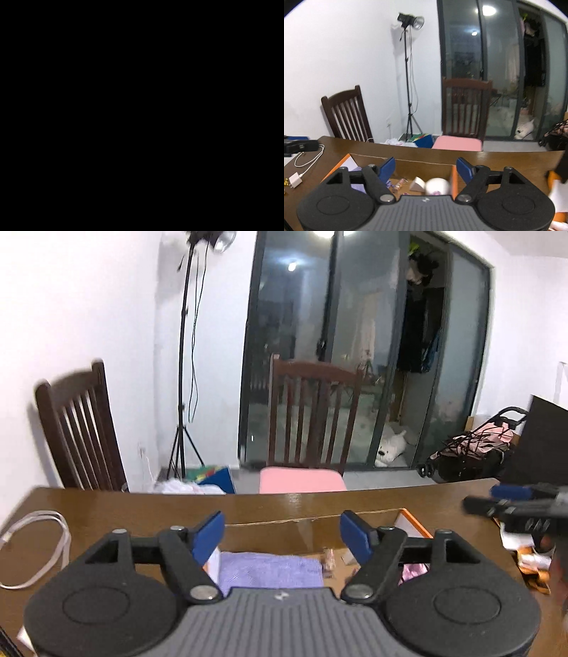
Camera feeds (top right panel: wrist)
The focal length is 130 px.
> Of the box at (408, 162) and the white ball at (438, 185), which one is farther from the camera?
The box is deeper.
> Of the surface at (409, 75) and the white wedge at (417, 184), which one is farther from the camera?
The surface at (409, 75) is deeper.
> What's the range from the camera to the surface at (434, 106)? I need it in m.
The depth is 1.801 m.
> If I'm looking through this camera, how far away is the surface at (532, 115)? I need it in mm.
The surface at (532, 115) sits about 1897 mm away.
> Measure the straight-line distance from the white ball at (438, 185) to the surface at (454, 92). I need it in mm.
I get 1013 mm.
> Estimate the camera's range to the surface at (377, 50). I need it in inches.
About 45.7 in.
